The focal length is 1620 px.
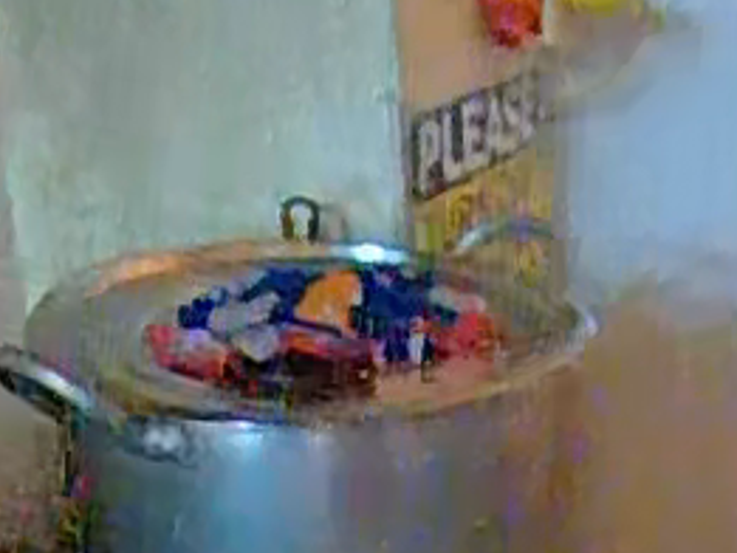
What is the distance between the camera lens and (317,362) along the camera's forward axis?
0.83m

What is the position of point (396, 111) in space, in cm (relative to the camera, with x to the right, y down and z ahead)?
(1.8, -10.5, 104.4)

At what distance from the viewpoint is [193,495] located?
832 millimetres

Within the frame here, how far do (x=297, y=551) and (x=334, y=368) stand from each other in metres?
0.11

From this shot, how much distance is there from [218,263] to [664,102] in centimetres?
36.8

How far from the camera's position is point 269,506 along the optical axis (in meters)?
0.84

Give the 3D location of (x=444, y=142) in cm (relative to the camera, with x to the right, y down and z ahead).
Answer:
(5.3, -9.3, 114.1)

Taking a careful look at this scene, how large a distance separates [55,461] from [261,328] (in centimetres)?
12.5

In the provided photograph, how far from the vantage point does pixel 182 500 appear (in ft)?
2.73

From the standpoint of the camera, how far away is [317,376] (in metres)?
0.84

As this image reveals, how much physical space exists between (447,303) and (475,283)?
3.6cm

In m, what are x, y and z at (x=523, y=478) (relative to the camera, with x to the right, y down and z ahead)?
(0.091, 0.118, 0.947)

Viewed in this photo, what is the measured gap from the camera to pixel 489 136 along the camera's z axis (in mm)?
1203

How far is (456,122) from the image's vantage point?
113.3cm

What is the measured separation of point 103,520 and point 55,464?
0.154ft

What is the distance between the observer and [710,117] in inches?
46.76

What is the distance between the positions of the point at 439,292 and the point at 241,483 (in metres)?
0.19

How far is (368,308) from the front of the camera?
88.2cm
